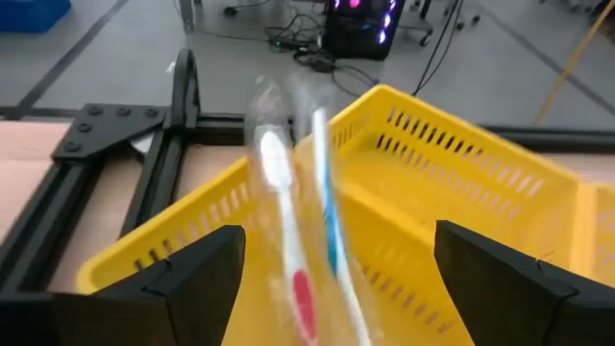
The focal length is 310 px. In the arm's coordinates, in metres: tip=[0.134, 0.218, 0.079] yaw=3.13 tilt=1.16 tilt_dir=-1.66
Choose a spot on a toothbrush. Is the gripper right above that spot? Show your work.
Toothbrush: at (336, 249)
Going straight down, the gripper lands at: (316, 286)
Error right in the picture ≈ 0.007 m
Error up in the picture ≈ 0.012 m
Picture right, in the arm's axes = (cos(yaw), sin(yaw)) = (cos(3.13), sin(3.13)) = (-1.000, 0.012)
Picture up, in the arm's axes = (-sin(yaw), cos(yaw)) = (-0.012, -1.000)
Move = error right × picture right + error up × picture up = 0.007 × (-1.000, 0.012) + 0.012 × (-0.012, -1.000) = (-0.007, -0.012) m
Target = tip + move = (0.134, 0.218) + (-0.007, -0.012) = (0.127, 0.206) m
Length of the move = √((-0.007)² + (-0.012)²) = 0.014 m
Lined up (within 0.02 m)? 0.014 < 0.02, so yes
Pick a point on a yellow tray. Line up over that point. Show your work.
Yellow tray: at (428, 169)
Going straight down, the gripper lands at: (316, 286)
Error right in the picture ≈ 0.099 m
Error up in the picture ≈ 0.119 m
Picture right, in the arm's axes = (cos(yaw), sin(yaw)) = (cos(3.13), sin(3.13)) = (-1.000, 0.012)
Picture up, in the arm's axes = (-sin(yaw), cos(yaw)) = (-0.012, -1.000)
Move = error right × picture right + error up × picture up = 0.099 × (-1.000, 0.012) + 0.119 × (-0.012, -1.000) = (-0.100, -0.118) m
Target = tip + move = (0.134, 0.218) + (-0.100, -0.118) = (0.034, 0.100) m
Length of the move = √((-0.100)² + (-0.118)²) = 0.155 m
Lined up already (within 0.02 m)? 0.155 ≥ 0.02, so no
